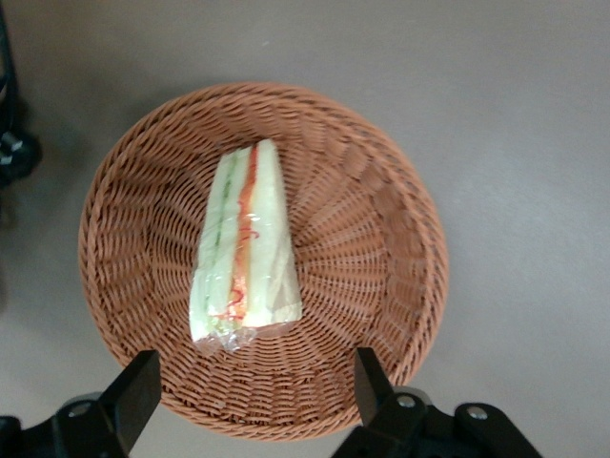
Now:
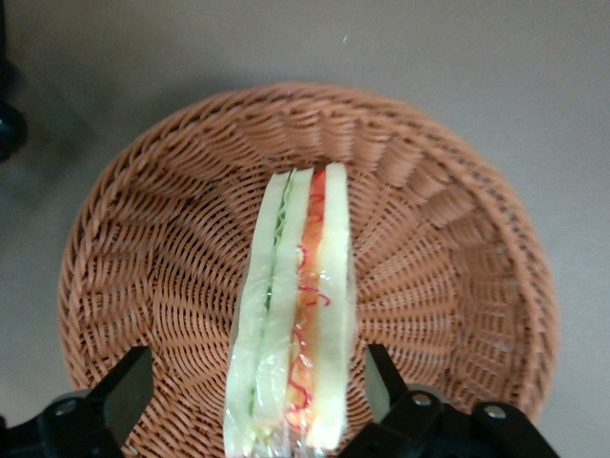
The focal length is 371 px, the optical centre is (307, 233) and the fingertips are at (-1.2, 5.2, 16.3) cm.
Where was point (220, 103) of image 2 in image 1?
[171, 106]
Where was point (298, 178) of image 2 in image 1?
[240, 155]
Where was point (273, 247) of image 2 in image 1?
[221, 205]
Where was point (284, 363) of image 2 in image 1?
[227, 277]
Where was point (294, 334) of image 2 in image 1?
[234, 258]
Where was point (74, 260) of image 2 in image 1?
[87, 237]
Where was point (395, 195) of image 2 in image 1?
[320, 158]
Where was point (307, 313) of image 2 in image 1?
[243, 244]
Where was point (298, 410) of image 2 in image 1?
[235, 303]
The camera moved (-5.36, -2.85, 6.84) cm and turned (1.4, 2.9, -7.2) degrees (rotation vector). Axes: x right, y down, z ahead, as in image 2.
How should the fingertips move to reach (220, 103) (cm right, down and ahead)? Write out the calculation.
In image 1: (171, 106)
Lens distortion: small
Without the rotation = (171, 106) rotated by (-1.4, -2.9, 7.2) degrees = (167, 96)
Shift in x = 167 - 220 = -53 px
Pixels from centre = 167 - 307 = -140 px
Depth = (focal length × move right - pixels from centre × move ahead) / shift = (371 × (-5.36) - (-140) × 6.84) / (-53) = (-1988.56 - (-957.6)) / (-53) = -1030.96 / (-53) = 19.5 cm
Right of the camera = (x - centre x) × depth / focal length = (220 - 307) × 19.5 / 371 = -4.6 cm
Down from the camera = (y - centre y) × depth / focal length = (103 - 233) × 19.5 / 371 = -6.8 cm
Offset = (right, down, depth) - fingertips = (-4.6, -6.8, 19.5) - (-1.2, 5.2, 16.3) = (-3.4, -12.0, 3.2) cm
Between the fingers? no
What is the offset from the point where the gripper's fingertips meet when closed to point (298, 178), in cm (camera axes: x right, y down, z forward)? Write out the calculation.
In image 1: (240, 155)
Lens distortion: small
Without the rotation = (240, 155) rotated by (-1.4, -2.9, 7.2) degrees = (231, 155)
Shift in x = 231 - 298 = -67 px
Pixels from centre = 231 - 307 = -76 px
Depth = (focal length × move right - pixels from centre × move ahead) / shift = (371 × (-5.36) - (-76) × 6.84) / (-67) = (-1988.56 - (-519.84)) / (-67) = -1468.72 / (-67) = 21.9 cm
Right of the camera = (x - centre x) × depth / focal length = (298 - 307) × 21.9 / 371 = -0.5 cm
Down from the camera = (y - centre y) × depth / focal length = (178 - 233) × 21.9 / 371 = -3.2 cm
Offset = (right, down, depth) - fingertips = (-0.5, -3.2, 21.9) - (-1.2, 5.2, 16.3) = (0.7, -8.4, 5.6) cm
Between the fingers? no
